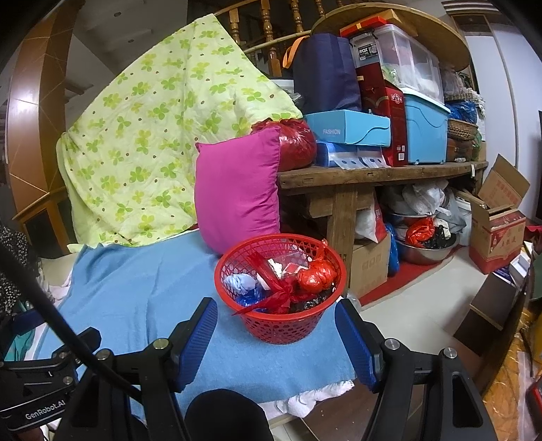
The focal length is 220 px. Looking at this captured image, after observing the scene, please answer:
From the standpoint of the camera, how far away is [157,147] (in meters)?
1.069

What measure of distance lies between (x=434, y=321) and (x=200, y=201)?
111.9 cm

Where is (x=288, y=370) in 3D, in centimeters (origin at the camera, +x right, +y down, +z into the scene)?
(3.2, 27.7, 32.9)

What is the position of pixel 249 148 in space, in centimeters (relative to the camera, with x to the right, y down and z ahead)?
(-5.0, -16.9, 48.5)

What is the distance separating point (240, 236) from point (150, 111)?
1.045m

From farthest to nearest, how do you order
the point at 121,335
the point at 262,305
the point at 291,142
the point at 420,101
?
1. the point at 420,101
2. the point at 291,142
3. the point at 121,335
4. the point at 262,305

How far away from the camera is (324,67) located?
23.94 inches

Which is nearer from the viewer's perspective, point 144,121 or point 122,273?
point 122,273

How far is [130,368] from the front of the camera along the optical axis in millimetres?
62

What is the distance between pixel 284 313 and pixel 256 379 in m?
0.139

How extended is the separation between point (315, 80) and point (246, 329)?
2.644 ft

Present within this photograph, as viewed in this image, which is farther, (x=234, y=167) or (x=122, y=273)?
(x=122, y=273)

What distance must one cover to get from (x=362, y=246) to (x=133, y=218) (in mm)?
1140

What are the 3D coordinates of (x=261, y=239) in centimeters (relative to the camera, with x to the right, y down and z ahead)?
(-2.1, 4.2, 48.1)

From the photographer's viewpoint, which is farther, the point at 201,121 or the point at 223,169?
the point at 201,121

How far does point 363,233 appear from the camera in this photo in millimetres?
819

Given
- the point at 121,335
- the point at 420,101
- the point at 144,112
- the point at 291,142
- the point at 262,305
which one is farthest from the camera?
the point at 144,112

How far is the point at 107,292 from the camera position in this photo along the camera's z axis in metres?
0.562

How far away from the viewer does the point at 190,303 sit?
1.610 ft

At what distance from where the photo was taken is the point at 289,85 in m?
1.157

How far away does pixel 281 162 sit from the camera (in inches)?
22.61

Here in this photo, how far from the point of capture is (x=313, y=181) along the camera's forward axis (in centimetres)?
57.6

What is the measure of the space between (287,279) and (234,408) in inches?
10.00
